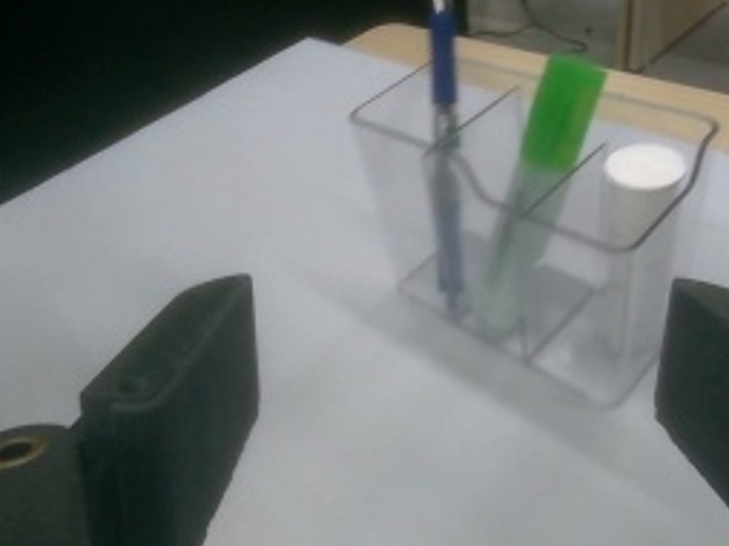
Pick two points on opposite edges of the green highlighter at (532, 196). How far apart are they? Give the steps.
Real span ~ 11.8 cm
Opposite edges: (485, 331), (579, 62)
Apparent span = sqrt((579 - 485)**2 + (331 - 62)**2) = 285 px
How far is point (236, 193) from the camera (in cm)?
41.7
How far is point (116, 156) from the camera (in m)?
0.483
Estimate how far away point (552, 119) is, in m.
0.236
